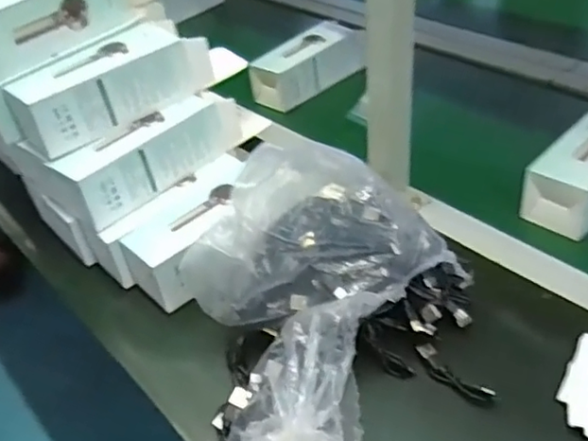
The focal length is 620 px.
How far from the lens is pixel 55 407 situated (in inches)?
58.58

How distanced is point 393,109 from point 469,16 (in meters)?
1.15

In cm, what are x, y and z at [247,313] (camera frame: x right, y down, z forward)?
(-3.9, 7.7, 51.4)

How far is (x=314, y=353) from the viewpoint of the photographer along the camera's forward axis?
0.43 meters

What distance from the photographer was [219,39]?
146.8 centimetres

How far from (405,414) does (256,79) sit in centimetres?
54.7

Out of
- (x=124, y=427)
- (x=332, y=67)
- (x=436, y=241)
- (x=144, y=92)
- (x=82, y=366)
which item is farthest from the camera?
(x=82, y=366)

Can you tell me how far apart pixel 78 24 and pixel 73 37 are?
14 mm

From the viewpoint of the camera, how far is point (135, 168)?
1.921 ft

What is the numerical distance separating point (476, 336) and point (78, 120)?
15.80 inches

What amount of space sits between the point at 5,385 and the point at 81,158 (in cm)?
126.0

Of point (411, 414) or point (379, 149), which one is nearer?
point (411, 414)

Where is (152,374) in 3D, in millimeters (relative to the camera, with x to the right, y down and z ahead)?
(-121, 131, 531)

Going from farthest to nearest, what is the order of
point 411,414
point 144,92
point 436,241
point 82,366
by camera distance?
point 82,366 → point 144,92 → point 436,241 → point 411,414

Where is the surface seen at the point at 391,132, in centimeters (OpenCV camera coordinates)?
(9.9, -8.8, 62.8)

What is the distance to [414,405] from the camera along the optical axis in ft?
1.54

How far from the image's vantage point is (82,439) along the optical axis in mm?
1360

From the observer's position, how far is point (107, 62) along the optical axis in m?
0.61

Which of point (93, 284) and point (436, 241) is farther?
point (93, 284)

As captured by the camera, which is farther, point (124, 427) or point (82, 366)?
point (82, 366)

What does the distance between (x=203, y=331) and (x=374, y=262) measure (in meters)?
0.18

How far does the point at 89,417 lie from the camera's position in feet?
4.60

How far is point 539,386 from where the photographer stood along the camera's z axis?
1.499 feet
